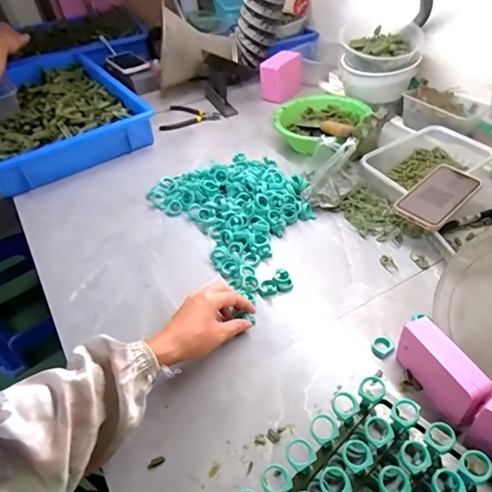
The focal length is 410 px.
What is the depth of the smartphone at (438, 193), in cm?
64.7
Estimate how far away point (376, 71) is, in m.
0.82
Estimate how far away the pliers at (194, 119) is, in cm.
101.8
